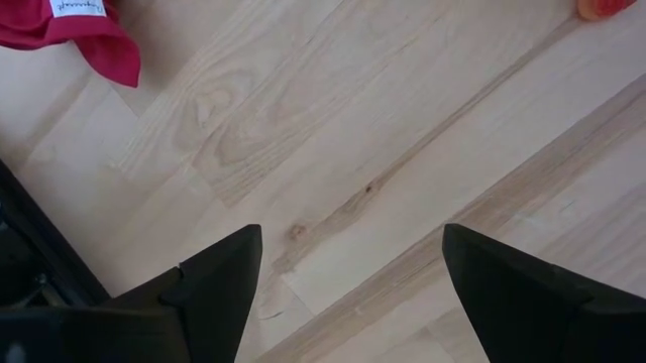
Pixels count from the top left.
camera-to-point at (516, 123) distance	18 centimetres
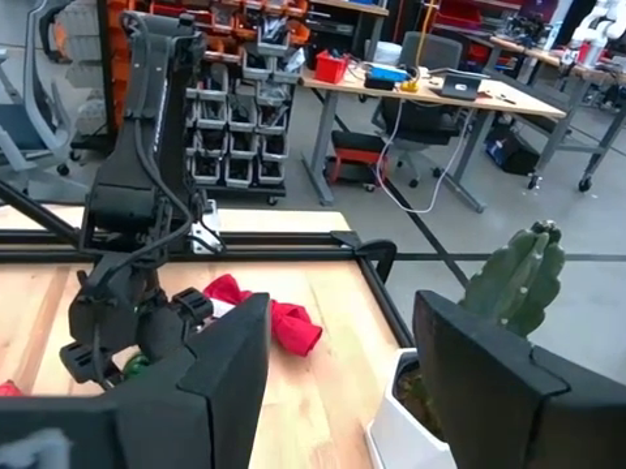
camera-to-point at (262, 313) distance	9 centimetres
